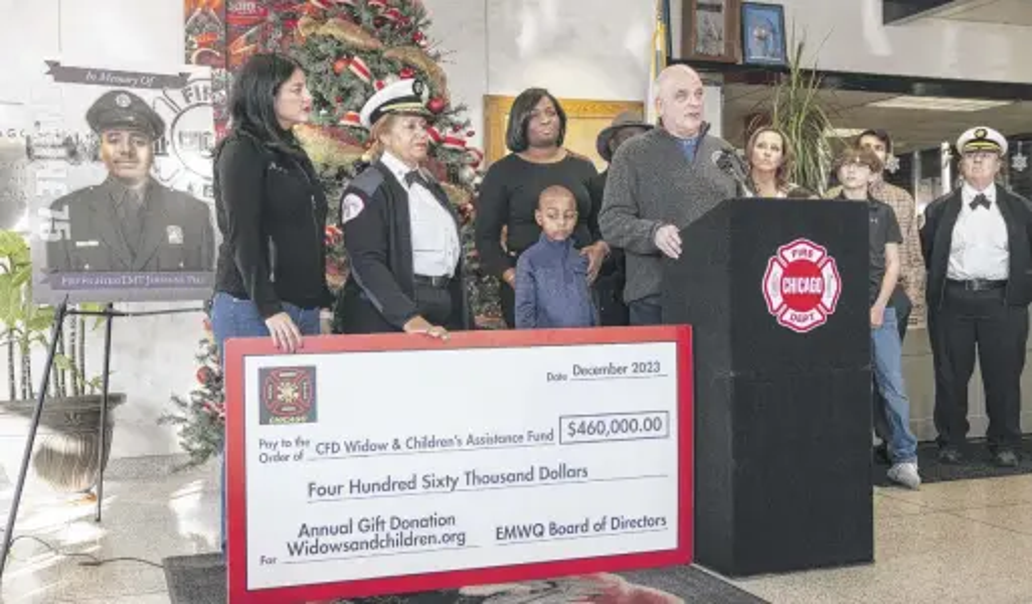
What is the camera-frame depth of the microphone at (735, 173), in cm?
318.6
